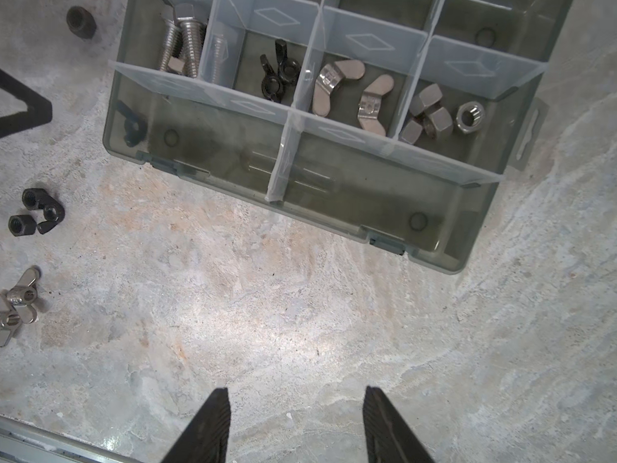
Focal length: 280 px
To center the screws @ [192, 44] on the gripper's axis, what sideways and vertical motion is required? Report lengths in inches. Go 3.2 inches to the left and 4.8 inches up.
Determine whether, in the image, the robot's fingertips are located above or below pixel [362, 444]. In the image, the robot's fingertips are above pixel [362, 444].
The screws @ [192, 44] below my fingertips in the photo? No.
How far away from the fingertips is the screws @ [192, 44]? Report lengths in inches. 10.0 inches from the fingertips.
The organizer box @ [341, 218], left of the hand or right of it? It's right for the organizer box @ [341, 218].
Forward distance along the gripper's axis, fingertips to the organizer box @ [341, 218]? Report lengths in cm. 17.3 centimeters or so.
